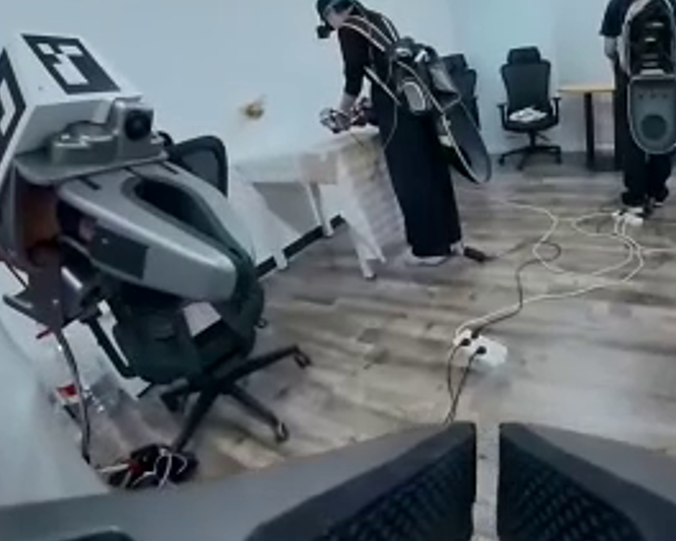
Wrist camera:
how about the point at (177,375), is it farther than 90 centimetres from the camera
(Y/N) Y
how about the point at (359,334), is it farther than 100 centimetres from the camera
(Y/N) Y
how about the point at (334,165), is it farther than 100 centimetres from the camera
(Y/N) Y
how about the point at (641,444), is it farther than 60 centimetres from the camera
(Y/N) Y
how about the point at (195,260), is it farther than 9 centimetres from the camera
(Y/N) Y
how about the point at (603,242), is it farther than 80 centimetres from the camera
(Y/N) Y
